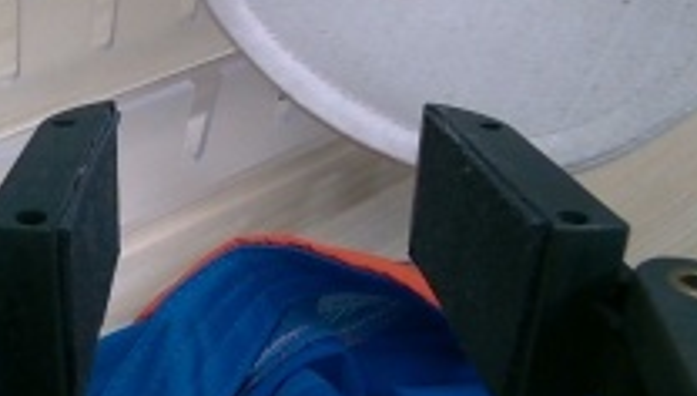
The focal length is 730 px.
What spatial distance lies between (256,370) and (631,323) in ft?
0.472

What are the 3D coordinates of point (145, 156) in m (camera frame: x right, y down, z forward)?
(-0.065, -0.013, 0.225)

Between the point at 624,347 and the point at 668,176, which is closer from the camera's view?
the point at 624,347

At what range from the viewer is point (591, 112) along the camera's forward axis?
0.752 feet

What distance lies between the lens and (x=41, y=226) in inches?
2.83

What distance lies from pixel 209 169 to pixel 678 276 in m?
0.196

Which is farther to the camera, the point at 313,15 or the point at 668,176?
the point at 668,176

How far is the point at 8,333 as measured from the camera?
74mm

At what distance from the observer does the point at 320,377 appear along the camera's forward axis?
207mm

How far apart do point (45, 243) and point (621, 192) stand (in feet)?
0.982

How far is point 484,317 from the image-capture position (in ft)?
0.305

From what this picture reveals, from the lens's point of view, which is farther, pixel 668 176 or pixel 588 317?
pixel 668 176

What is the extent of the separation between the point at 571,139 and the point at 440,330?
6.9 cm

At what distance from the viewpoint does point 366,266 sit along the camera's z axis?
0.208m

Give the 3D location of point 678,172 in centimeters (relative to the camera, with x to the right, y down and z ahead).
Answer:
(14.3, -1.2, 35.0)

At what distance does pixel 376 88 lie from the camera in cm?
22.3

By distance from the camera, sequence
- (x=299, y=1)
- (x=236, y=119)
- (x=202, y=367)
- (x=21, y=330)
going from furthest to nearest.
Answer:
(x=236, y=119)
(x=299, y=1)
(x=202, y=367)
(x=21, y=330)

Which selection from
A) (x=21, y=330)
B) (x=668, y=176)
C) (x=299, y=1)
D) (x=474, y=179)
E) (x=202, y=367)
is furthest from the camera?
(x=668, y=176)

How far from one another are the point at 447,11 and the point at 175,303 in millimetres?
117

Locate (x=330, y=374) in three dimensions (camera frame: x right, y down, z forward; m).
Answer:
(-0.006, 0.051, 0.218)

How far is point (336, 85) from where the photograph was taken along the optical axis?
221 mm

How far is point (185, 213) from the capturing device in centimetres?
26.7

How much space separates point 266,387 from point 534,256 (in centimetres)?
13.7
